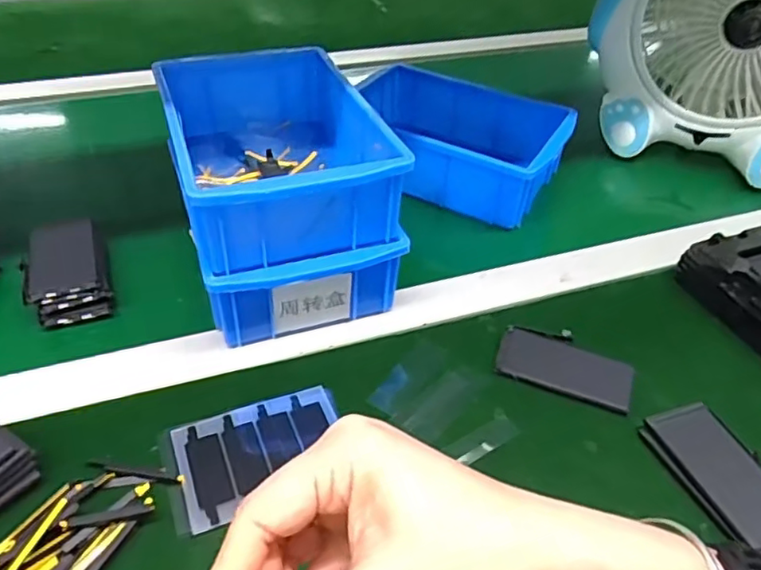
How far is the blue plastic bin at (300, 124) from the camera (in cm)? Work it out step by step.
Edges: (183, 204), (414, 158)
Physical size ~ 16.7 cm
Apparent size = sqrt((414 - 183)**2 + (204 - 158)**2) = 236 px
Focal length ~ 620 px
Depth = focal length * physical size / apparent size = 620 * 16.7 / 236 = 43.9 cm
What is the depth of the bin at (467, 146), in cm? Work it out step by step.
Edges: (356, 85), (569, 140)
Physical size ~ 20.7 cm
Apparent size = sqrt((569 - 356)**2 + (140 - 85)**2) = 220 px
Depth = focal length * physical size / apparent size = 620 * 20.7 / 220 = 58.3 cm
